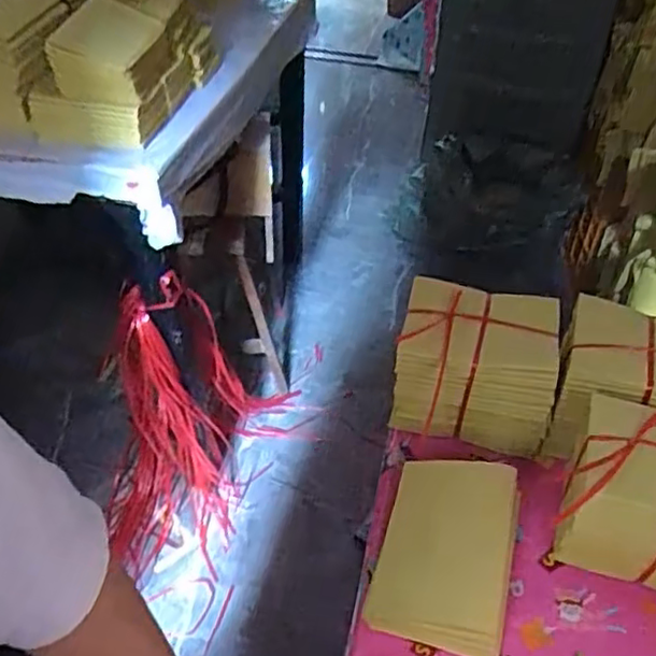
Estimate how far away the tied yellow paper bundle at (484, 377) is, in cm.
75.4
